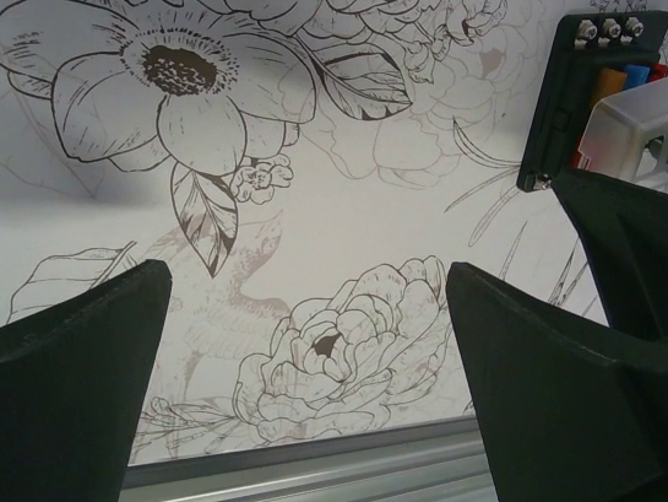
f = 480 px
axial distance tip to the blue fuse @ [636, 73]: 9.4 cm
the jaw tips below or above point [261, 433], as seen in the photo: Above
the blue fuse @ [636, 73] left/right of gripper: Right
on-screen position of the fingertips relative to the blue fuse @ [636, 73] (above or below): Below
